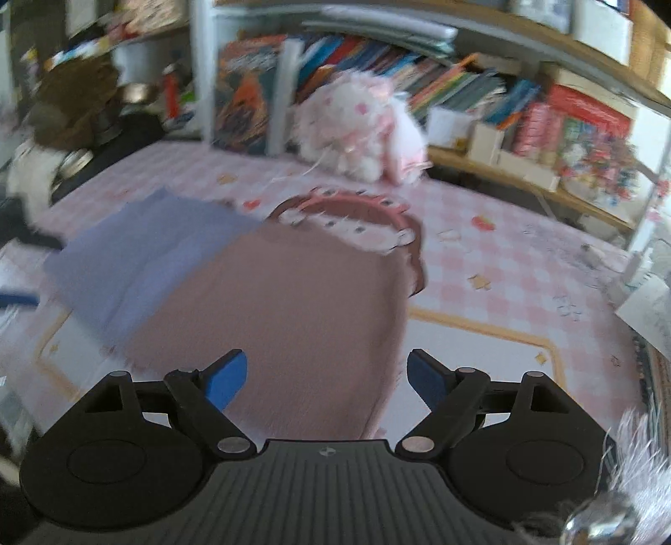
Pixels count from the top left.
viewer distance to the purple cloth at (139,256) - 31.2 centimetres
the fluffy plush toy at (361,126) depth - 42.1 centimetres
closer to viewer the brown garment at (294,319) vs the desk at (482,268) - the brown garment
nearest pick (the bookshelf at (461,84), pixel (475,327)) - pixel (475,327)
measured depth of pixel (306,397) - 20.6 centimetres
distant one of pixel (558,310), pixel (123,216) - pixel (123,216)
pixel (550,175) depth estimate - 43.0 centimetres
